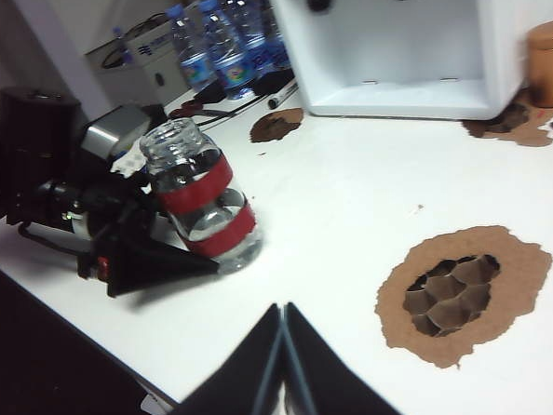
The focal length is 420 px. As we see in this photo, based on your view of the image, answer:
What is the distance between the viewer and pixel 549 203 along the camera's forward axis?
0.301 m

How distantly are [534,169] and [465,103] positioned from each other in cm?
11.5

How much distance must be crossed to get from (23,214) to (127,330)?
134 millimetres

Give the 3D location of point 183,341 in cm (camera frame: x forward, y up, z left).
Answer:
(32.9, -10.4, 7.1)

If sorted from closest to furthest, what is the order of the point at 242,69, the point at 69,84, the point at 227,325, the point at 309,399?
the point at 309,399, the point at 227,325, the point at 242,69, the point at 69,84

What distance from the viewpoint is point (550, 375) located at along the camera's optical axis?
0.211 m

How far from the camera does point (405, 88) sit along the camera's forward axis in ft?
1.607

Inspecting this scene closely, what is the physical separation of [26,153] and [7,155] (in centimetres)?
1.7

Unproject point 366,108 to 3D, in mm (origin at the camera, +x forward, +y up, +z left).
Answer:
(499, 117, -106)

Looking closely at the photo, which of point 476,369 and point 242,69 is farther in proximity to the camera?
point 242,69

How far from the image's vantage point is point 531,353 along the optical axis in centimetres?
22.3

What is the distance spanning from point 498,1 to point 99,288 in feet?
1.478

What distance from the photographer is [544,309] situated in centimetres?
24.0

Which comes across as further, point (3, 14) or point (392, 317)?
point (3, 14)

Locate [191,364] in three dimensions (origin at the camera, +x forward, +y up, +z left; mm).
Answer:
(308, -113, 61)

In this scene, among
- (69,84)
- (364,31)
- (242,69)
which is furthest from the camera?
(69,84)

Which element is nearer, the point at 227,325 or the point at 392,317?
the point at 392,317

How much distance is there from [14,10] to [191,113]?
233.2cm

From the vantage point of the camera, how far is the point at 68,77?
245.4 cm

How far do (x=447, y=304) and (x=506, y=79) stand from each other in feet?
0.785

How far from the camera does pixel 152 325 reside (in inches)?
14.08

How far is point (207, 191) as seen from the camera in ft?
1.053

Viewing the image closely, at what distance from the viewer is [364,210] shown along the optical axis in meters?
0.370
